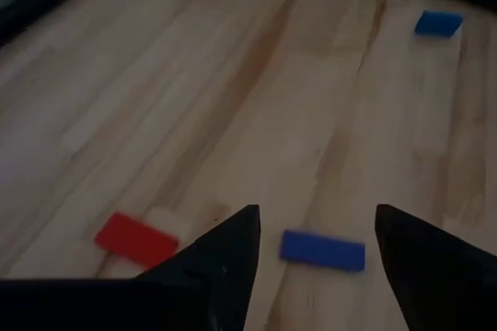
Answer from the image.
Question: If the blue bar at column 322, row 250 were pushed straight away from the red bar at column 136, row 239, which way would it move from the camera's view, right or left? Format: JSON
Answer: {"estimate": "right"}

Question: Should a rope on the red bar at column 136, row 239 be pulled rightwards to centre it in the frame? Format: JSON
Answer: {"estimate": "yes"}

